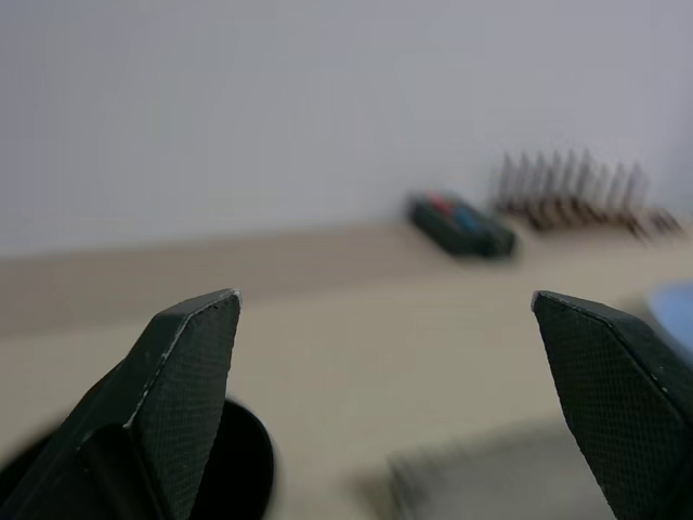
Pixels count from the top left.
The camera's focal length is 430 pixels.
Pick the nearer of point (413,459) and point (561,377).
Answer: point (561,377)
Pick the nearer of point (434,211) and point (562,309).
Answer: point (562,309)
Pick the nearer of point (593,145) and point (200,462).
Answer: point (200,462)
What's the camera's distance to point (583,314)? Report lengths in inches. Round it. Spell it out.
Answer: three inches
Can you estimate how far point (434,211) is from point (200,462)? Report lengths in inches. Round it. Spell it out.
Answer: twenty-four inches
